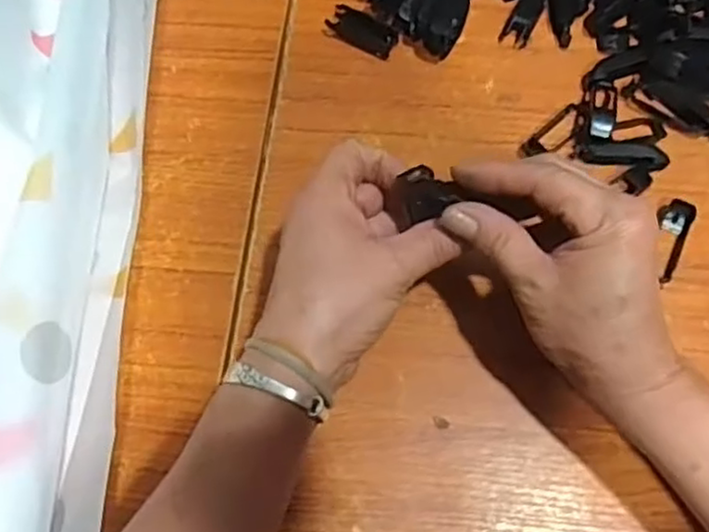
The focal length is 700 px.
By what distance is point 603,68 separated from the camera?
44.1cm

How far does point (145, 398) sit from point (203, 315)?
5.5cm

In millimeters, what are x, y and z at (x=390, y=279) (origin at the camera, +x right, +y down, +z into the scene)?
(17, 6, 322)

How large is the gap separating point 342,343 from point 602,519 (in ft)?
0.559

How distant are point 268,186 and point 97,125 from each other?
114mm

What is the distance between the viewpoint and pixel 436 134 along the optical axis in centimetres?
44.4

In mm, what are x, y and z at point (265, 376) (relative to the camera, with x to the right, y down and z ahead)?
(-38, 47, 305)

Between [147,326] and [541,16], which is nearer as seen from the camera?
[147,326]

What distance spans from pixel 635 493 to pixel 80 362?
1.014 ft

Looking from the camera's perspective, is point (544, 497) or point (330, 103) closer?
point (544, 497)

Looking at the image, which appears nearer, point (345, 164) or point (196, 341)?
point (345, 164)

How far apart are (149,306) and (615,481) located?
10.95 inches

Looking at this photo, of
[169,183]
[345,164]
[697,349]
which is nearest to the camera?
[345,164]

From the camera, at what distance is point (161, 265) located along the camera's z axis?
16.56 inches

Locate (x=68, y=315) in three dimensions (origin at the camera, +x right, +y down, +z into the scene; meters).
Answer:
(-0.158, 0.027, 0.391)

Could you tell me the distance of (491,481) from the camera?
0.374 meters

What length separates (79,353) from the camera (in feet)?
1.299

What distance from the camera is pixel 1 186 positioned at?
16.46 inches

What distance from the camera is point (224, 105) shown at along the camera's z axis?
457 millimetres

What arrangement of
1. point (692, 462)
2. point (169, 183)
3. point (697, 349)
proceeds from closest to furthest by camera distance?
1. point (692, 462)
2. point (697, 349)
3. point (169, 183)

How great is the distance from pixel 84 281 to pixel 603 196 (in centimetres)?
28.8

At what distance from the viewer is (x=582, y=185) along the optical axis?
0.309 metres

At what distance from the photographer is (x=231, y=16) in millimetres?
482
